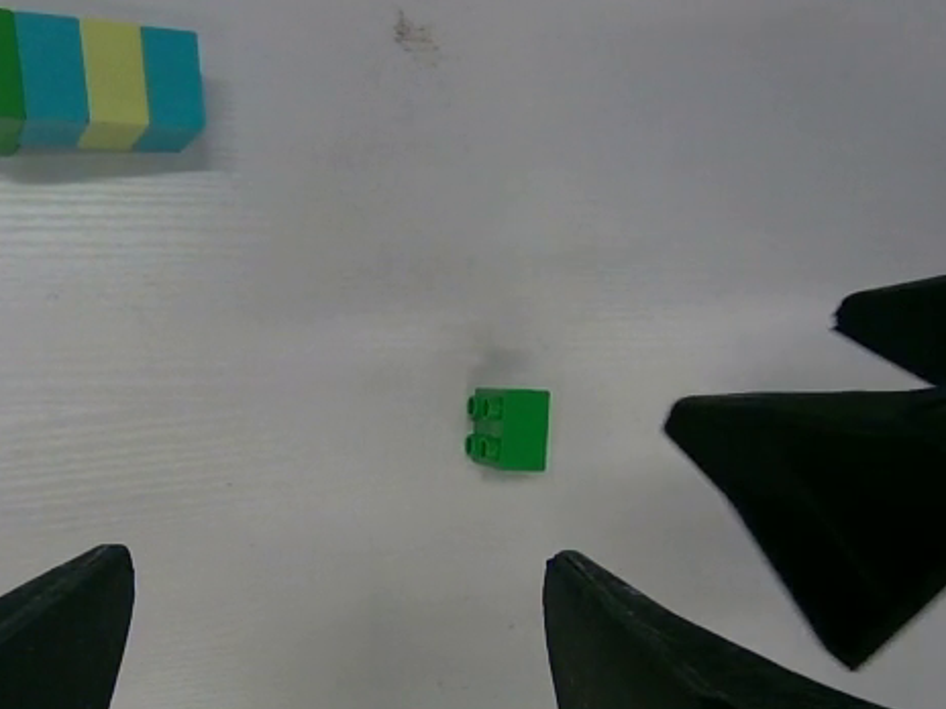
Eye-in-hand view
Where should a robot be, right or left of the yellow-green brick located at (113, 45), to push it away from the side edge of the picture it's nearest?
left
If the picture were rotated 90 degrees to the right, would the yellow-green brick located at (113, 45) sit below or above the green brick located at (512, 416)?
above
